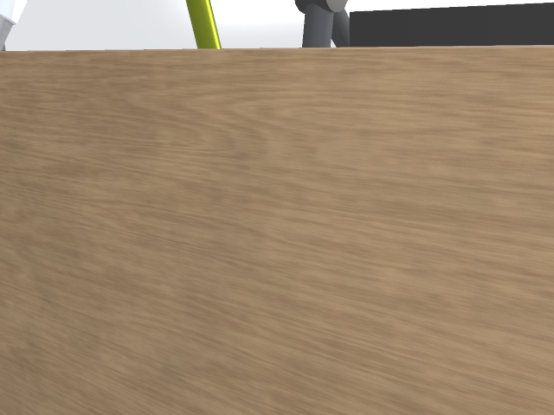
how far away is pixel (22,266) from the camera in this shot
Answer: 32.2in
Tell me how far into the scene pixel (480,347) sits, measured from the camera.
Answer: 18.2in
distance pixel (505,20) and pixel (480,347)
Answer: 14.4in
Pixel (480,132) is how far from the camera?
Answer: 16.6in
Between pixel (394,118) and pixel (544,103), what's the distance?
Answer: 3.9in
Verify: pixel (394,118) has smaller depth from the camera than pixel (505,20).
Answer: yes
Depth difference? pixel (339,35) vs. pixel (544,103).
Answer: 28.2in
